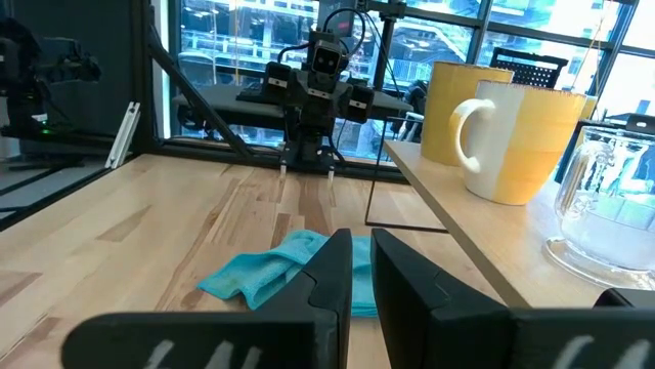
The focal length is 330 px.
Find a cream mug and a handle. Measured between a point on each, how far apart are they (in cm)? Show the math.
Cream mug: at (522, 117), depth: about 26.6 cm
Handle: at (474, 106), depth: about 27.3 cm
Offset across the image: about 3.7 cm
Depth offset = 27.3 - 26.6 = 0.7 cm
Total distance = sqrt(offset across the image^2 + depth offset^2) = sqrt(3.7^2 + 0.7^2) = 3.8 cm
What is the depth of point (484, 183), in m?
0.305
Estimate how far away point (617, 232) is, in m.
0.199
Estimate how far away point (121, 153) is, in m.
0.650
